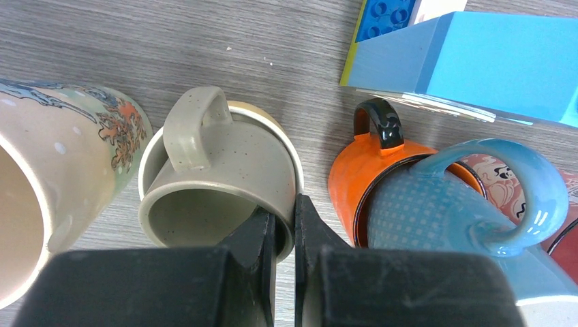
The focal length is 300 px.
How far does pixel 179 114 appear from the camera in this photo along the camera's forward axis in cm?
10.4

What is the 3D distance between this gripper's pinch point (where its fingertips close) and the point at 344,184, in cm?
7.0

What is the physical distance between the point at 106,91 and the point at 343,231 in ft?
0.73

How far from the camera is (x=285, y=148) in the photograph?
14.8 cm

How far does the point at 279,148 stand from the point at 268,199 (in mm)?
34

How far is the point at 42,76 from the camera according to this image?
21.4cm

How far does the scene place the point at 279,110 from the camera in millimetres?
237

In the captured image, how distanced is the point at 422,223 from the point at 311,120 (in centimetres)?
12.8

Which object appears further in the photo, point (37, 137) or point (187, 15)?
point (187, 15)

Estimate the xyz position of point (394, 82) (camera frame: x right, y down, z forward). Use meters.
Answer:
(0.053, -0.041, 0.146)

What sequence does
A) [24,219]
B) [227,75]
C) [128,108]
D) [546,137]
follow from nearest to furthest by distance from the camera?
[24,219] → [128,108] → [227,75] → [546,137]

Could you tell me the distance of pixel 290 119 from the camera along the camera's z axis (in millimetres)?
240

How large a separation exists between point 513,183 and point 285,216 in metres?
0.17

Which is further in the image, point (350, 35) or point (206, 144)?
point (350, 35)

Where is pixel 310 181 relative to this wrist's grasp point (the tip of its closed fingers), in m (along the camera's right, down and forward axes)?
(0.021, -0.004, 0.107)

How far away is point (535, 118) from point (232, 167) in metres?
0.11

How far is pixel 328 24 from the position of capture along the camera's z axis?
0.22 metres

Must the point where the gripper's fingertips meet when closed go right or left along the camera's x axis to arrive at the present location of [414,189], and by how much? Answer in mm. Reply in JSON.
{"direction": "right", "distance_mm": 71}

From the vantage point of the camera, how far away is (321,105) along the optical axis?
23.9 cm

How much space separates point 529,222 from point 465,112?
0.194ft

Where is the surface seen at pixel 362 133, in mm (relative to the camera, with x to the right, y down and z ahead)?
(57, -24, 227)

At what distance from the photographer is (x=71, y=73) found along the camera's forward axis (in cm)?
21.5

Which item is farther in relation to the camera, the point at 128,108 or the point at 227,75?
the point at 227,75

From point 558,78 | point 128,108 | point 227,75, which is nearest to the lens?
point 558,78

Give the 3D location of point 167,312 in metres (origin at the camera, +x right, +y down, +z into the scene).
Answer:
(-0.012, 0.015, 0.030)

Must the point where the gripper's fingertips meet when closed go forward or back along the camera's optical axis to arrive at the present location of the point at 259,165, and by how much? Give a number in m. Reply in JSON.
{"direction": "back", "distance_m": 0.029}

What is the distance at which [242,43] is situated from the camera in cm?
22.0
